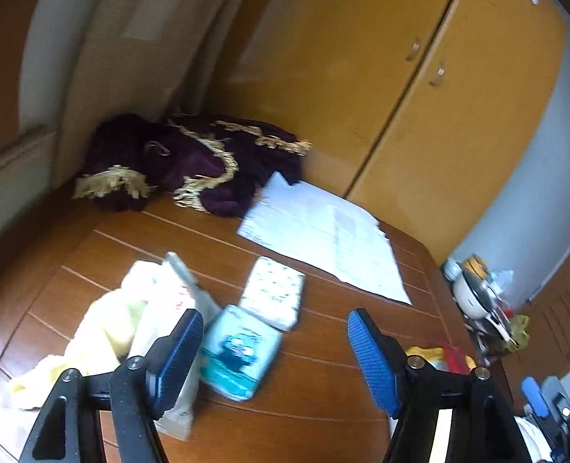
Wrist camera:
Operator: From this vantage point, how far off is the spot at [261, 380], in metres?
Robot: 0.171m
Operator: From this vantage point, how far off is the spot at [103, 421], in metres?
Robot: 0.101m
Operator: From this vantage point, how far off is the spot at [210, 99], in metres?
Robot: 0.474m
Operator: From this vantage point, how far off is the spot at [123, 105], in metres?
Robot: 0.259m
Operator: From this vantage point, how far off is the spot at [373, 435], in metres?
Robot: 0.174m
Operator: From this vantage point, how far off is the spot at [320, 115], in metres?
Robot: 0.492m
